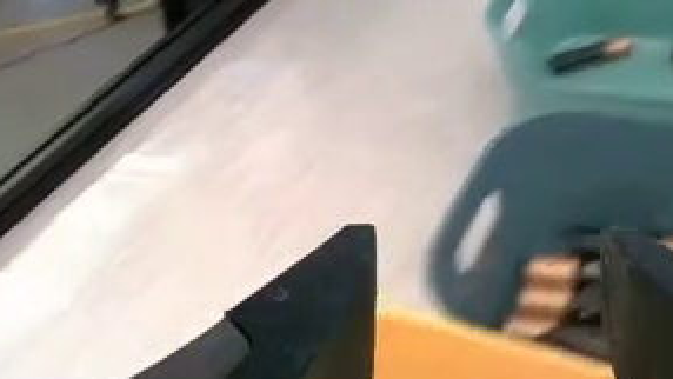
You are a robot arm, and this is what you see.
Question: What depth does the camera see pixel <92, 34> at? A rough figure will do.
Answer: roughly 276 cm

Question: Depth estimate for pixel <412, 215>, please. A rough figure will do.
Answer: roughly 34 cm

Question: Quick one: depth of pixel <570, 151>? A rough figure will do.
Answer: roughly 27 cm

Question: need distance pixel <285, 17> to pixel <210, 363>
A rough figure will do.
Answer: roughly 46 cm

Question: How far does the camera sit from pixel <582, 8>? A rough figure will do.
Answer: roughly 39 cm

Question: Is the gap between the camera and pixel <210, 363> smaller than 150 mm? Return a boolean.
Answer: true

